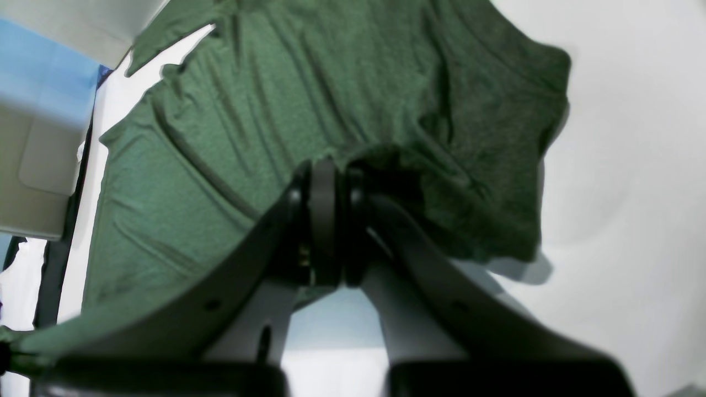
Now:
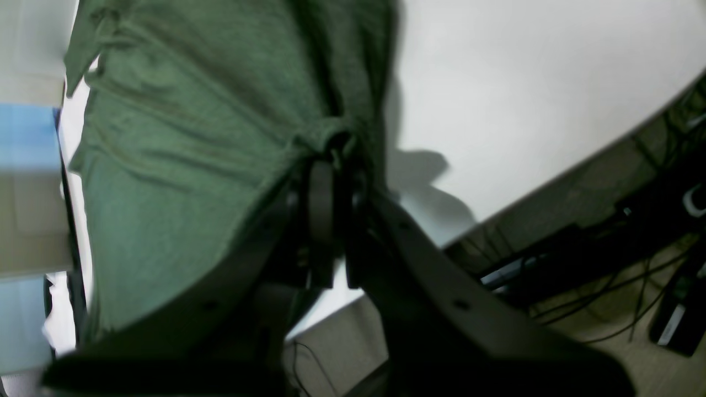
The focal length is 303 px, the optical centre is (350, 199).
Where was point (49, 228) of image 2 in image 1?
[53, 186]
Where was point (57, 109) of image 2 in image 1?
[108, 69]
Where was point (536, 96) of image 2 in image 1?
out of view
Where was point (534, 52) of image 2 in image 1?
out of view
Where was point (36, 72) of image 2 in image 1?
[105, 30]
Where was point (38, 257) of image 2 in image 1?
[27, 214]
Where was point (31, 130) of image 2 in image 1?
[72, 80]
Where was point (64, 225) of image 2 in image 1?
[70, 187]
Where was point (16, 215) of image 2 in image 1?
[23, 162]
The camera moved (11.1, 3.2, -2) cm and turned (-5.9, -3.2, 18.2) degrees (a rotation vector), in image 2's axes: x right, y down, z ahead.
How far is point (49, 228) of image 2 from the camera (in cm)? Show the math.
Same point in image 1: (53, 186)
Lens distortion: small
Without the rotation = (53, 186) rotated by (5.9, 3.2, -18.2) degrees = (91, 243)
Parallax in x = 91 - 49 = 42 px
Pixels from centre = 91 - 350 = -259 px
Depth = (focal length * move right - pixels from centre * move ahead) / parallax = (303 * 11.1 - (-259) * (-2)) / 42 = (3363.3 - 518) / 42 = 2845.3 / 42 = 67.7 cm
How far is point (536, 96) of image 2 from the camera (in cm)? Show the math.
Same point in image 1: out of view, so can't triangulate
Depth ≈ 9.8 cm
